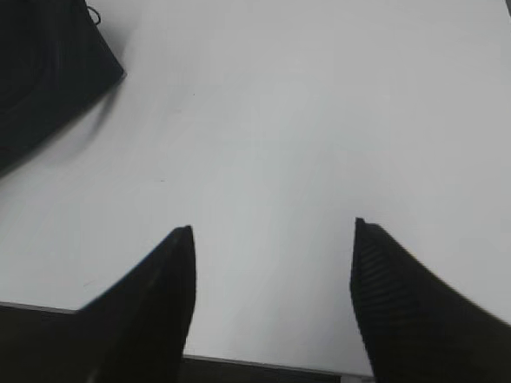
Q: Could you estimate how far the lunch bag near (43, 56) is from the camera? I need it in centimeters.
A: Approximately 41 centimetres
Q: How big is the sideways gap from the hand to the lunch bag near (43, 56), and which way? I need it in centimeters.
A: 21 centimetres left
